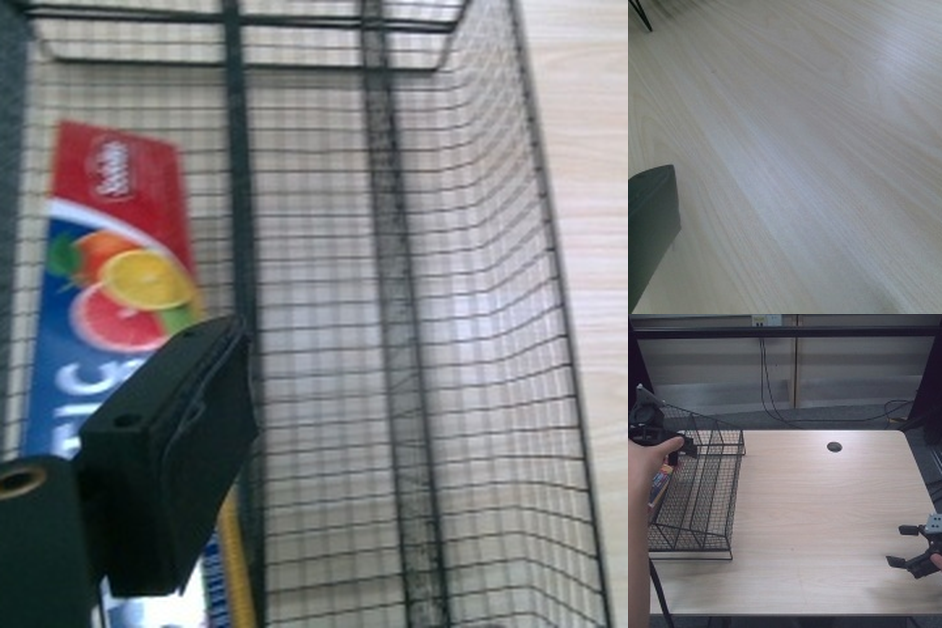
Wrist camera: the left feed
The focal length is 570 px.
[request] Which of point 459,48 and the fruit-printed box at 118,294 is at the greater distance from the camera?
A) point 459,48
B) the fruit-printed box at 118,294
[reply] A) point 459,48
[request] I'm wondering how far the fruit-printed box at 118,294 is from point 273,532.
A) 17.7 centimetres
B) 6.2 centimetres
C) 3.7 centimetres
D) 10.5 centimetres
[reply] A) 17.7 centimetres
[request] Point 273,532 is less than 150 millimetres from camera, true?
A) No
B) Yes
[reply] A) No
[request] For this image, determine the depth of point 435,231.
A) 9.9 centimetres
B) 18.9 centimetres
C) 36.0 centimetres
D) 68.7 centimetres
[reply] C) 36.0 centimetres
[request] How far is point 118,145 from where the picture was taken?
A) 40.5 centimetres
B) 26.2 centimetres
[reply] B) 26.2 centimetres
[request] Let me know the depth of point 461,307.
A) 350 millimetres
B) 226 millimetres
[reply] A) 350 millimetres
